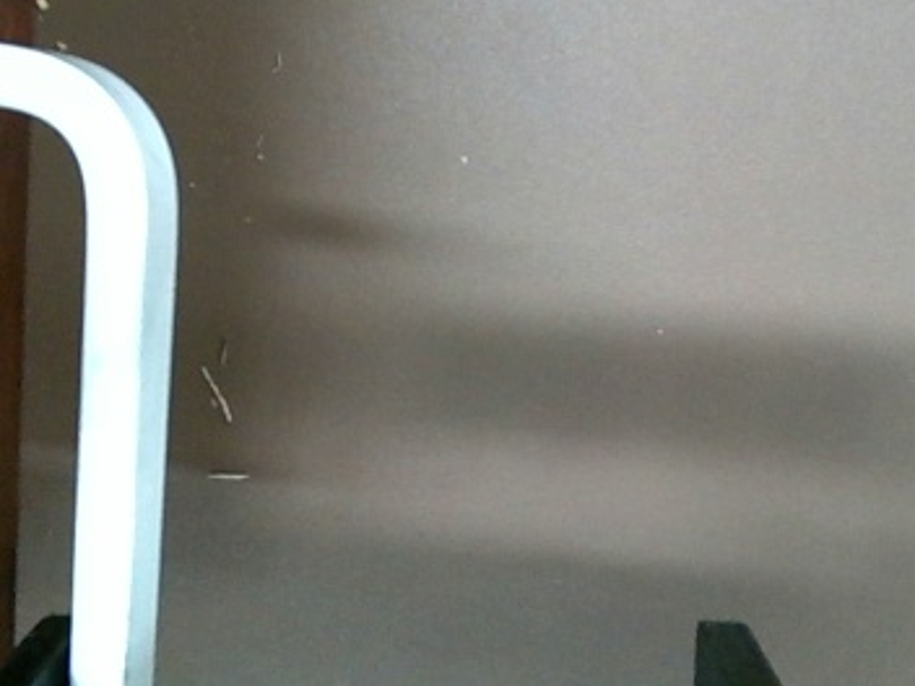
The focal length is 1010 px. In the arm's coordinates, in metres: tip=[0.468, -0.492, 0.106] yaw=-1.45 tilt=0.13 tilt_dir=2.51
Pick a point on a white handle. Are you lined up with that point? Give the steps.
White handle: pixel (113, 133)
Going straight down, the gripper lands at: (465, 412)
Gap right in the image ≈ -0.026 m
Gap up in the image ≈ 0.086 m
Image right, in the arm's axes = (cos(yaw), sin(yaw)) = (cos(-1.45), sin(-1.45)) = (0.121, -0.993)
Image up, in the arm's axes = (-sin(yaw), cos(yaw)) = (0.993, 0.121)
Move = gap right * image right + gap up * image up = -0.026 * (0.121, -0.993) + 0.086 * (0.993, 0.121) = (0.082, 0.036) m
New position = tip + move = (0.468, -0.492) + (0.082, 0.036) = (0.550, -0.456) m
Length of the move = sqrt(0.082^2 + 0.036^2) = 0.090 m
Lined up (within 0.02 m)? 0.090 >= 0.02, so no
